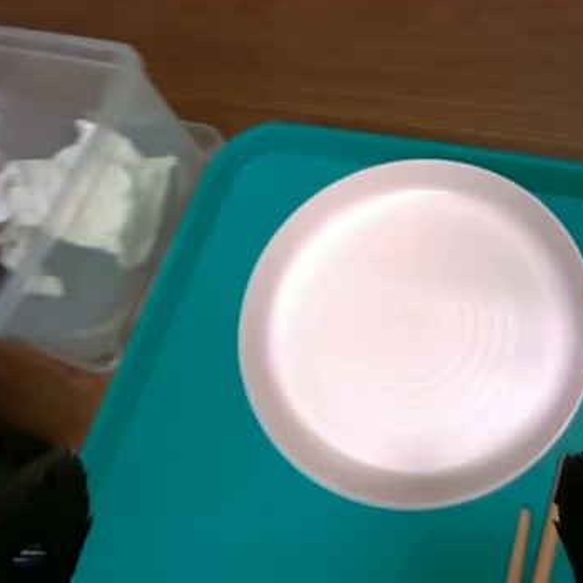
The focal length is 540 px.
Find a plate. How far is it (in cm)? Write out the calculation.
Pixel: (418, 321)
Endpoints: (418, 161), (418, 508)
Size in the image = 508 - 161 = 347 px
Real size ~ 18.7 cm
Depth = focal length * real size / size in the image = 540 * 18.7 / 347 = 29.1 cm
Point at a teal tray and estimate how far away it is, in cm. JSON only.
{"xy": [211, 513], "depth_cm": 30.2}
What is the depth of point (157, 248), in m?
0.370
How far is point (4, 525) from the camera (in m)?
0.071
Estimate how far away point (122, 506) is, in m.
0.322
